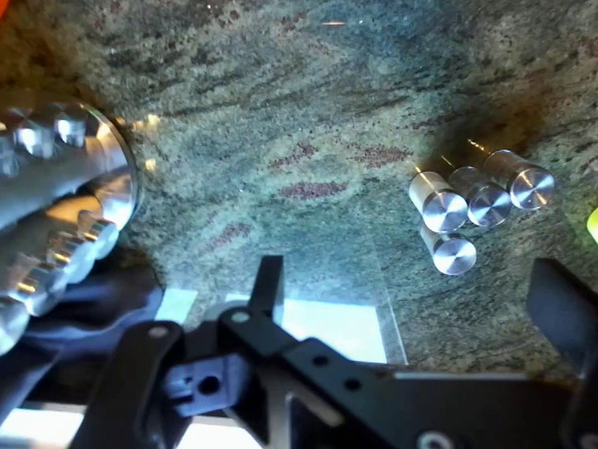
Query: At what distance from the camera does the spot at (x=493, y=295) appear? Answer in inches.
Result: 23.9in
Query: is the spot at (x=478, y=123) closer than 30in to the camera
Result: yep
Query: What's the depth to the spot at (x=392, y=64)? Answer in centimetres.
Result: 50.2cm
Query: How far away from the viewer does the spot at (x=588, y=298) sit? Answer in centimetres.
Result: 12.2cm
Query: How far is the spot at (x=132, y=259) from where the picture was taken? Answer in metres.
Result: 0.598m
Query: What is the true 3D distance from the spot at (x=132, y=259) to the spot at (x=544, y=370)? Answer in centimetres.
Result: 60.1cm
